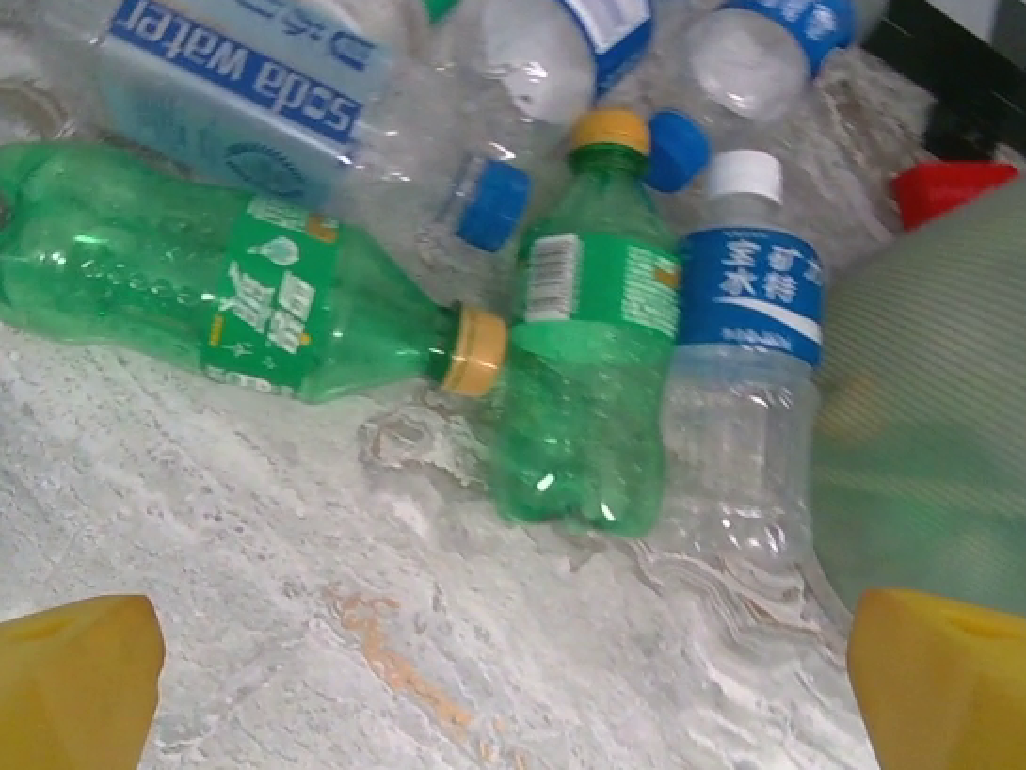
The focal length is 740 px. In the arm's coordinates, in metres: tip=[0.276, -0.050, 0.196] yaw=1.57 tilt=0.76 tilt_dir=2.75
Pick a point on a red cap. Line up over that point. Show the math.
Red cap: at (953, 187)
Spot straight below the gripper: (327, 574)
Gap right in the picture ≈ 0.295 m
Gap up in the picture ≈ 0.182 m
Picture right, in the arm's axes = (cos(yaw), sin(yaw)) = (cos(1.57), sin(1.57)) = (0.001, 1.000)
Picture up, in the arm's axes = (-sin(yaw), cos(yaw)) = (-1.000, 0.001)
Move = gap right * picture right + gap up * picture up = 0.295 * (0.001, 1.000) + 0.182 * (-1.000, 0.001) = (-0.182, 0.295) m
Goal = tip + move = (0.276, -0.050) + (-0.182, 0.295) = (0.094, 0.245) m
Distance to move = sqrt((-0.182)^2 + 0.295^2) = 0.347 m
Lined up to begin with (within 0.02 m)? 0.347 >= 0.02, so no
